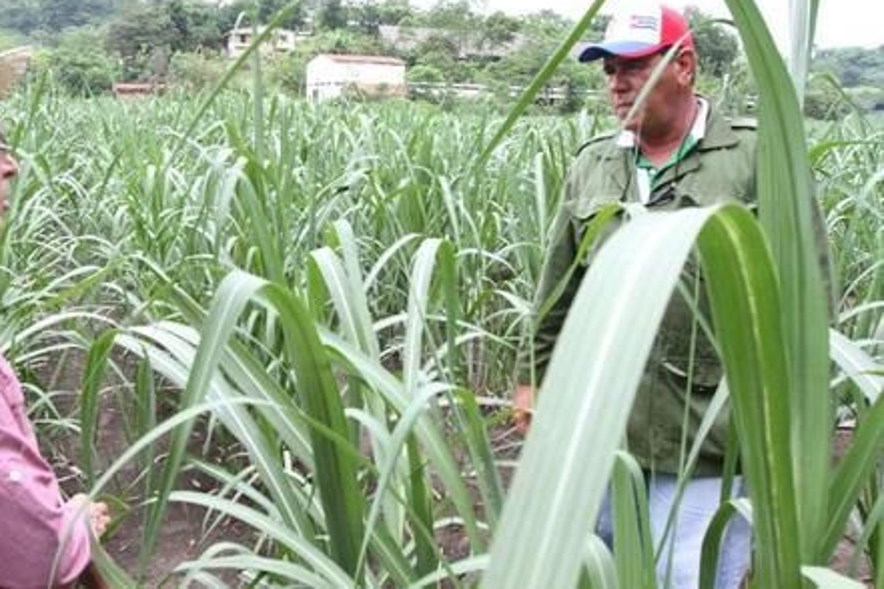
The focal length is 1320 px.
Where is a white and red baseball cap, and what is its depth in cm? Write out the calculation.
Pixel: (640, 35)
Endpoints: (578, 55), (686, 23)
Apparent span = sqrt((686 - 578)^2 + (55 - 23)^2) = 113 px
Real span ≈ 21.8 cm
Distance from the camera = focal length * real span / apparent span = 1320 * 21.8 / 113 = 254.7 cm
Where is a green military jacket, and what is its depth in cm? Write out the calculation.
Pixel: (678, 331)
Endpoints: (634, 151), (658, 467)
Apparent span = sqrt((658 - 634)^2 + (467 - 151)^2) = 317 px
Real span ≈ 59.7 cm
Distance from the camera = focal length * real span / apparent span = 1320 * 59.7 / 317 = 248.6 cm
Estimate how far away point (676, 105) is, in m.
2.51
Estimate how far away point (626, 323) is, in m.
1.15
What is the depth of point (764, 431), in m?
1.39
